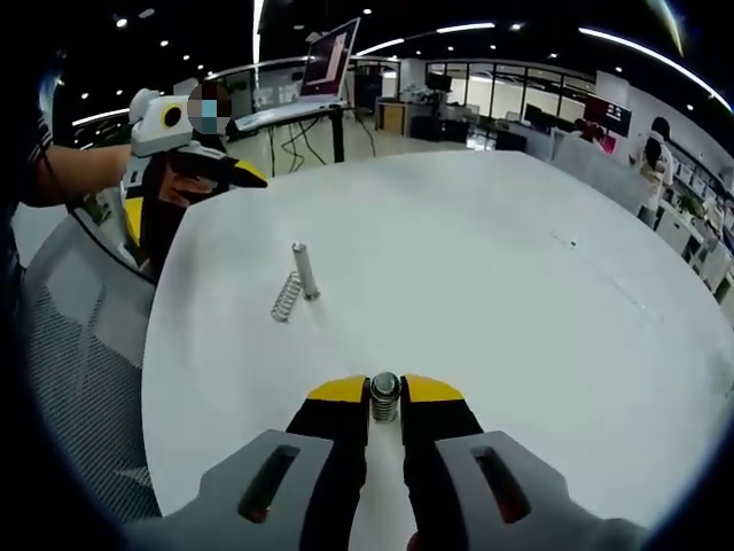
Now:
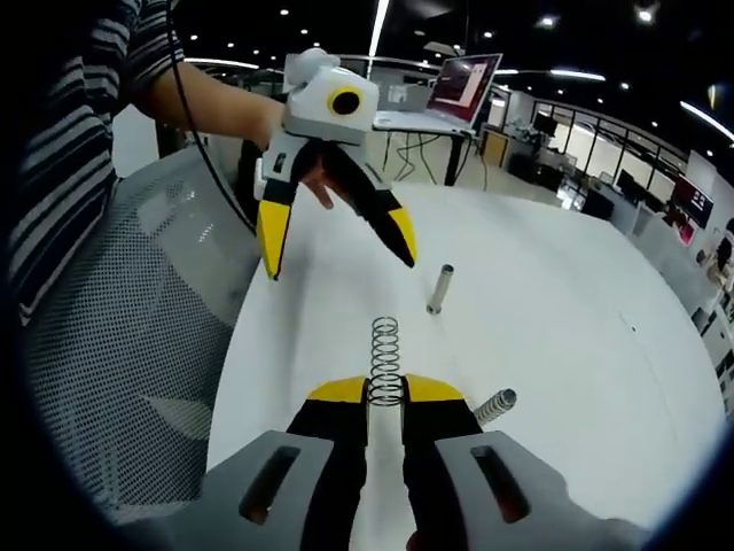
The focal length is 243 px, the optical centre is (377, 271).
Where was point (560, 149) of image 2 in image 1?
[460, 102]
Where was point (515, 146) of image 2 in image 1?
[413, 110]
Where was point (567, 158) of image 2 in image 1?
[469, 109]
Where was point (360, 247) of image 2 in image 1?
[237, 255]
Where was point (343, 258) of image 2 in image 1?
[221, 273]
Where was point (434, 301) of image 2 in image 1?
[306, 288]
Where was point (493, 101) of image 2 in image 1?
[384, 74]
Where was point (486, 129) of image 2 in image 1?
[381, 102]
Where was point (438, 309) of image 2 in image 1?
[315, 294]
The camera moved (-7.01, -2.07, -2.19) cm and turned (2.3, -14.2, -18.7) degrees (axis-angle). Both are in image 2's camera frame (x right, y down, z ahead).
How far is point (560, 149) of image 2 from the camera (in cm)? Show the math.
Same point in image 1: (460, 102)
Lens distortion: too large to triangulate
Depth by eye ≈ 388.9 cm
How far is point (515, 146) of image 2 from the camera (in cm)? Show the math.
Same point in image 1: (413, 110)
Lens distortion: too large to triangulate
Depth by eye ≈ 395.0 cm
